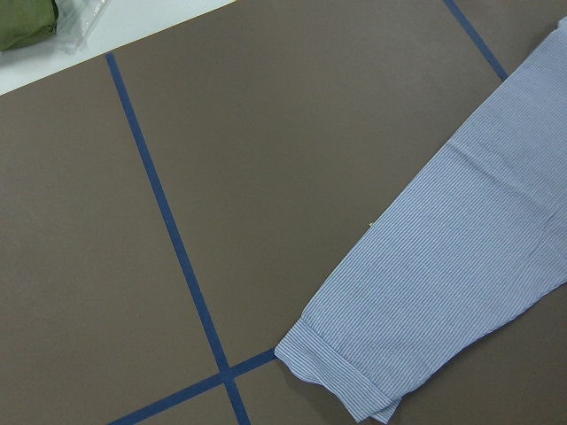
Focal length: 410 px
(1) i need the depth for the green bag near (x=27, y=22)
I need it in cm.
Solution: I'd say 58.7 centimeters.
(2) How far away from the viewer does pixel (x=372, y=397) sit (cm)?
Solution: That's 36.5 centimeters.
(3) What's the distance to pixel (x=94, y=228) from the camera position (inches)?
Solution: Estimated at 17.1 inches.
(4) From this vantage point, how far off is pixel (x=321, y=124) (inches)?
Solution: About 17.9 inches from the camera.
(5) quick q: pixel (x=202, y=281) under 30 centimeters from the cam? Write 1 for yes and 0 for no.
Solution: 0
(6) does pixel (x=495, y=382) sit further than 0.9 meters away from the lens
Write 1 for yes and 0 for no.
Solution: 0
